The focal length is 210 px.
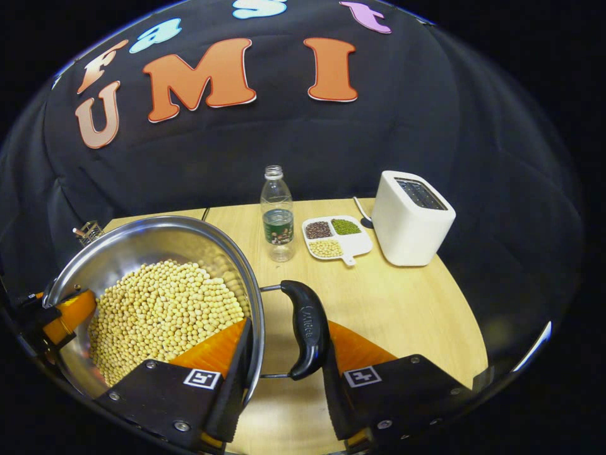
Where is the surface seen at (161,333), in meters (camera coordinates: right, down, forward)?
(-0.125, 0.107, 0.131)

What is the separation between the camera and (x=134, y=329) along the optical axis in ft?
0.417

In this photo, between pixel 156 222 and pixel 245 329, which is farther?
pixel 156 222

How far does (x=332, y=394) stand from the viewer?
6.2 centimetres

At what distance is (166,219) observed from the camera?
18.1cm

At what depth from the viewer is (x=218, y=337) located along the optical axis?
0.097 m

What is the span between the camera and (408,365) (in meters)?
0.063

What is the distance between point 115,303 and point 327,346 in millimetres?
224

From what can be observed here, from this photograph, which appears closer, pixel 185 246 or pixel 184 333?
pixel 184 333

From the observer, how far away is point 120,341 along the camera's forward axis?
0.366 feet

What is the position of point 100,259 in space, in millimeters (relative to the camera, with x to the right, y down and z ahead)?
(-240, 36, 156)

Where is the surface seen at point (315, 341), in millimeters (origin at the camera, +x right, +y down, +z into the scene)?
(9, 71, 100)

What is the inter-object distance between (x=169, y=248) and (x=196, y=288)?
0.063 meters

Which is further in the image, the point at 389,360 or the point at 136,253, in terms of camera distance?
the point at 136,253

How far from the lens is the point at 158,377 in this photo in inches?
1.78

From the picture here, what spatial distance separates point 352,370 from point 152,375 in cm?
8.8

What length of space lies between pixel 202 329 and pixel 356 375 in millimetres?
141

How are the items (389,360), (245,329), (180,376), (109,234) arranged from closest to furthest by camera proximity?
(180,376) → (389,360) → (245,329) → (109,234)

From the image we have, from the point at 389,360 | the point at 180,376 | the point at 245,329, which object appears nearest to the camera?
the point at 180,376

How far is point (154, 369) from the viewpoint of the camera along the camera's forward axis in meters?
0.050

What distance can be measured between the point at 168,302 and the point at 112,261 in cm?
10.5

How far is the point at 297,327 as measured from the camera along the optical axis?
111 millimetres

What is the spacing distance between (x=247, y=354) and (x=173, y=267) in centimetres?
15.5
